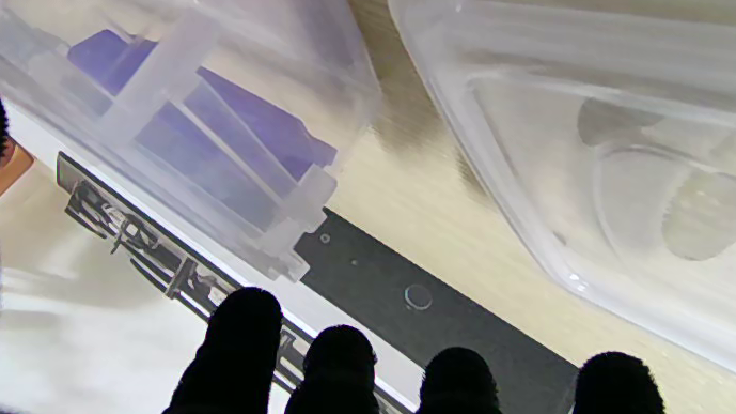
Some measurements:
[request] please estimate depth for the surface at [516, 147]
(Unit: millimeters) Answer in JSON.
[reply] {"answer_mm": 141}
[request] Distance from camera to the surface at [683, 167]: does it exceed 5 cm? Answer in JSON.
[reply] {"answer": true}
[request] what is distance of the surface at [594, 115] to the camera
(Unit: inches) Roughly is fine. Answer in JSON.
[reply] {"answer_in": 5}
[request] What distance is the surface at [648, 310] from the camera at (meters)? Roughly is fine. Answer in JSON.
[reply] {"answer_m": 0.18}
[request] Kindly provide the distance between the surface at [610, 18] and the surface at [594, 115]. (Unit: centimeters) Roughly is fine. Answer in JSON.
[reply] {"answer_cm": 3}
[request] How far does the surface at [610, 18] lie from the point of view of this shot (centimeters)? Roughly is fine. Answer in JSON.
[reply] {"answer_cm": 9}
